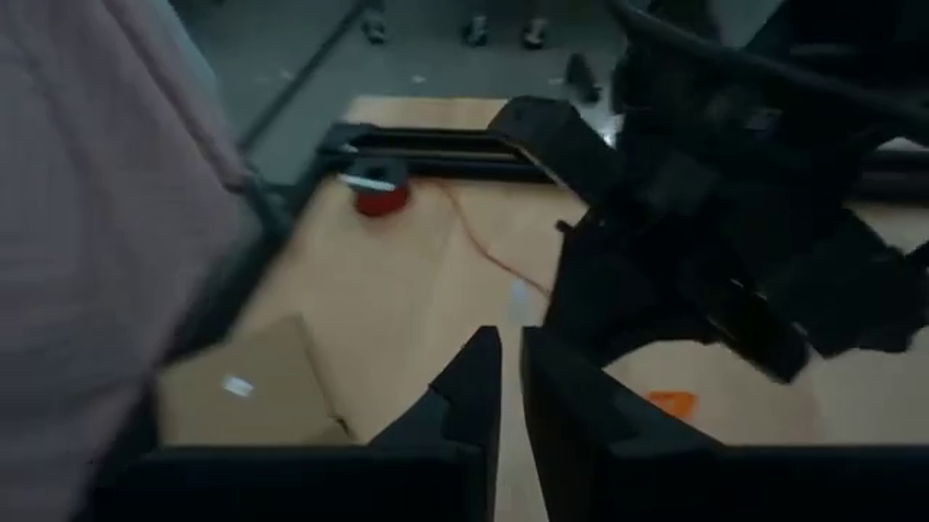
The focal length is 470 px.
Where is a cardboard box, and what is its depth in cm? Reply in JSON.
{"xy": [243, 398], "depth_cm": 31.2}
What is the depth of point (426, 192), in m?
0.524
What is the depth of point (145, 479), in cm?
3.5
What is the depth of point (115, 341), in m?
0.967
